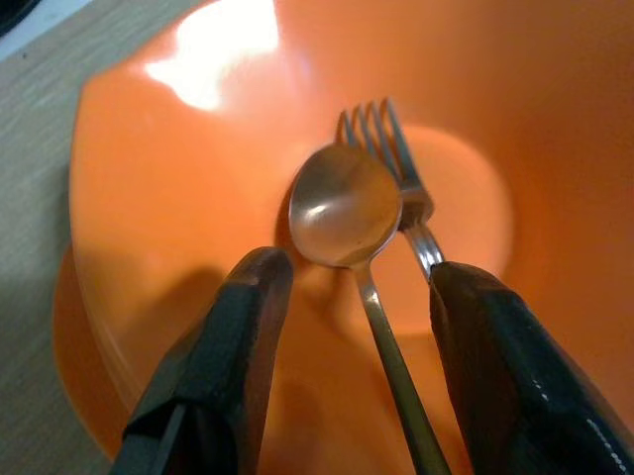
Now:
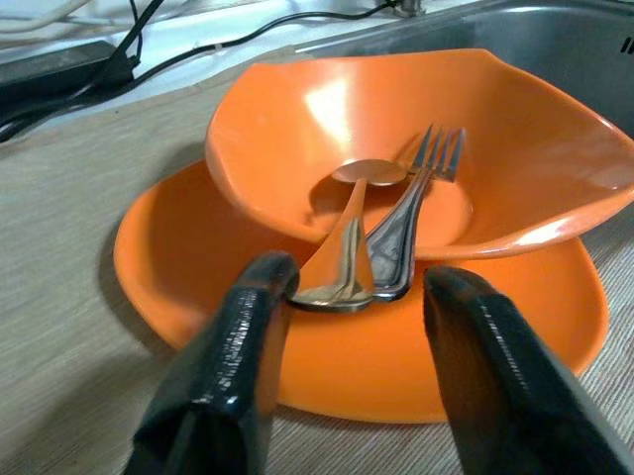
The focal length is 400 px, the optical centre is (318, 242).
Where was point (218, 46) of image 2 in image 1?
out of view
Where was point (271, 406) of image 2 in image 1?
on the gripper
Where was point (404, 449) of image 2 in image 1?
out of view
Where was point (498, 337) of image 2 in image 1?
on the gripper
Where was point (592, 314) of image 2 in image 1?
out of view
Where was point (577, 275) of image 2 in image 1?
out of view
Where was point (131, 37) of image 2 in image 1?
out of view
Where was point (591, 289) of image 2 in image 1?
out of view
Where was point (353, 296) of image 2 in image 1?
moved
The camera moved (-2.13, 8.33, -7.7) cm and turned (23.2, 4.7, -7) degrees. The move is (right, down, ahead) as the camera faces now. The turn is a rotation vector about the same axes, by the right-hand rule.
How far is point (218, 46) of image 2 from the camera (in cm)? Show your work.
In image 1: out of view, so can't triangulate
Depth by eye ≈ 46.3 cm
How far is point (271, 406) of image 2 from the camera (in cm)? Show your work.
In image 1: it moves with the camera, so can't triangulate
Depth by eye ≈ 7.1 cm
